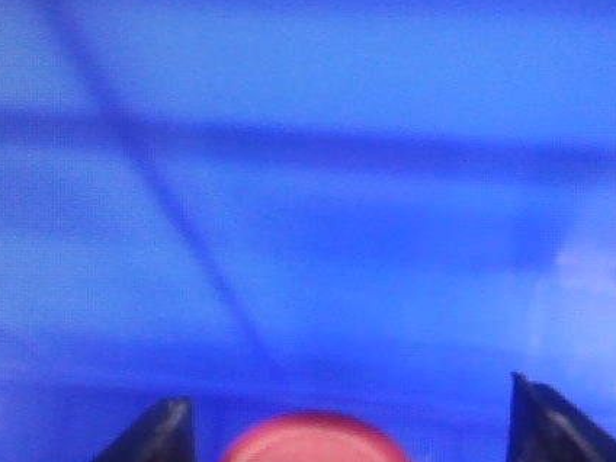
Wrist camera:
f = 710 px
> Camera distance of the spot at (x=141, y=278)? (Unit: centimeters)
approx. 13.8 cm
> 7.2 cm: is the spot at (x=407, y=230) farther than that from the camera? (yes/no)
yes
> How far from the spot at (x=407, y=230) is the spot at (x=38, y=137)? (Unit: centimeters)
approx. 5.5 cm
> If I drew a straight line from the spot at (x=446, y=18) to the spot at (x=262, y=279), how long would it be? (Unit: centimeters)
approx. 6.9 cm
